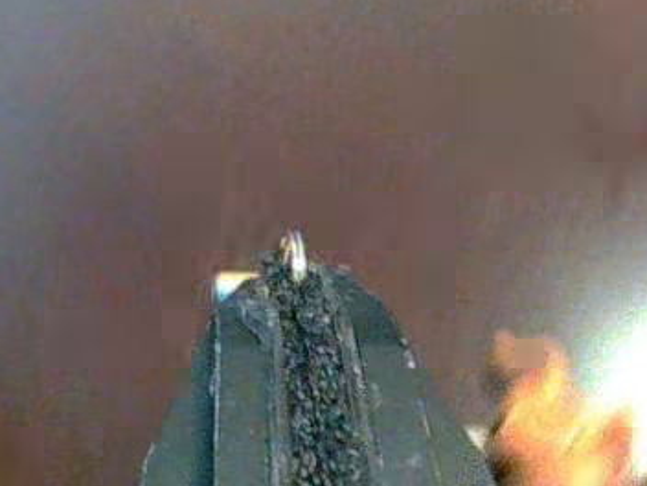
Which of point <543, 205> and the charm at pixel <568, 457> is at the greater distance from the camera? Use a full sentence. Of the pair point <543, 205> and the charm at pixel <568, 457>, the one farther out is point <543, 205>.
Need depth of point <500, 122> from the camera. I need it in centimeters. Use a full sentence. From where the picture was taken, point <500, 122> is about 18.4 cm away.
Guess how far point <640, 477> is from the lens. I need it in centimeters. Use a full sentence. The z-distance from the camera to point <640, 477> is 12.7 cm.
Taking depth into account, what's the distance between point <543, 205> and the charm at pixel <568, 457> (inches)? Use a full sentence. A straight line from point <543, 205> to the charm at pixel <568, 457> would be 2.3 in long.
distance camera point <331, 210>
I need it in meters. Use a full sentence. From the viewpoint of this photo, point <331, 210> is 0.177 m away.
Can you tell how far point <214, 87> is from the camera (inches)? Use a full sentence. Point <214, 87> appears at a camera distance of 8.5 in.
